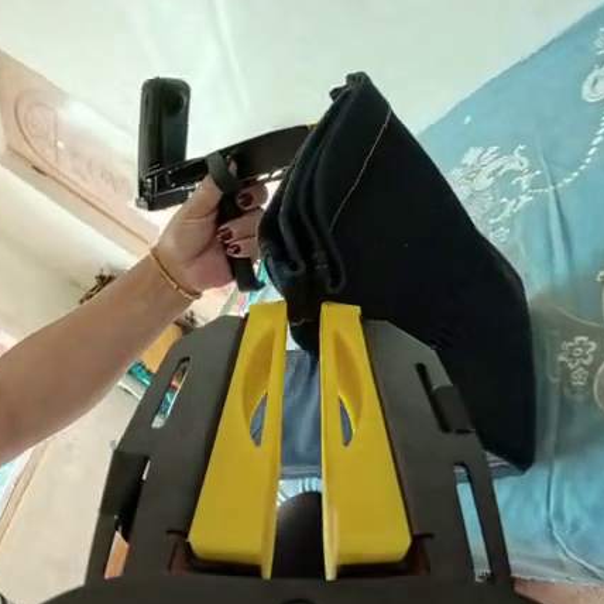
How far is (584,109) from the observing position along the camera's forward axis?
0.592 metres

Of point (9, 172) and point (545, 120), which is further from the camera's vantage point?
point (9, 172)

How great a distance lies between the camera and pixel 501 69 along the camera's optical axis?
38.51 inches

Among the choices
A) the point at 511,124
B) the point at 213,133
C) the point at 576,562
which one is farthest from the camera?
the point at 213,133

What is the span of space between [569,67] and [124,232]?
9.125 ft

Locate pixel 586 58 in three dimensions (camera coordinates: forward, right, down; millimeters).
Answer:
(653, 629, -546)

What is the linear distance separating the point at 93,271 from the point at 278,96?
2587 millimetres

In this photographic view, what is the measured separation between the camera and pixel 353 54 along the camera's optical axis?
3.680 ft

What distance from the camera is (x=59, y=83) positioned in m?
1.604

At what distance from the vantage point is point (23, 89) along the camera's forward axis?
71.55 inches

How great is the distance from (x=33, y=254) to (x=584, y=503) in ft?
13.939

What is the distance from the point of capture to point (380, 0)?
0.953 meters

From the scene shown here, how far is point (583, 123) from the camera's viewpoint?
58.1cm

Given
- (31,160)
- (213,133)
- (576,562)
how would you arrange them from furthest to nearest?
(31,160) > (213,133) > (576,562)

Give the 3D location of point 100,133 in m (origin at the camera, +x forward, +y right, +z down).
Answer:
(1.929, -1.107, -0.936)

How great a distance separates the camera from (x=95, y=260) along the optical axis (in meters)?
3.039

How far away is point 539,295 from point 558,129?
0.398m

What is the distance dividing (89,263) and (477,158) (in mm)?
3160

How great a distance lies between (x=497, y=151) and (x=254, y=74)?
928 millimetres

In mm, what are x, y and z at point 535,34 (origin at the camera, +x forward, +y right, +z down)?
(854, 650, -752)

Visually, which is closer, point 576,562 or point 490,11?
point 576,562

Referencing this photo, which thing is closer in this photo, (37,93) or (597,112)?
(597,112)

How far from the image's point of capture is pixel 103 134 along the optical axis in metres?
1.929
